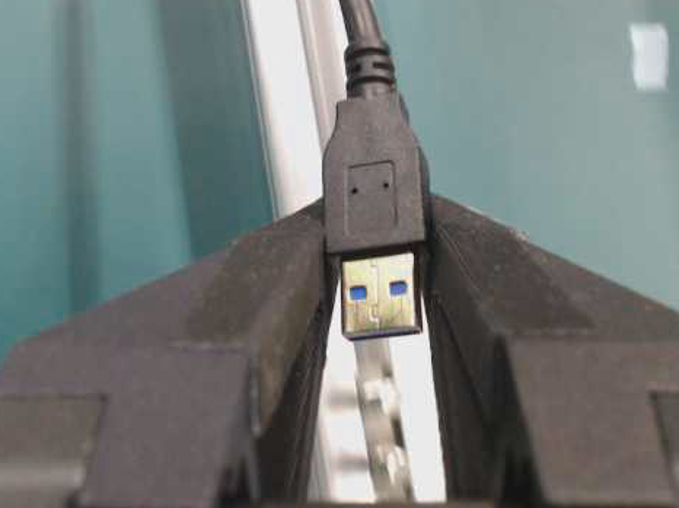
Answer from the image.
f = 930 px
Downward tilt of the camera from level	79 degrees
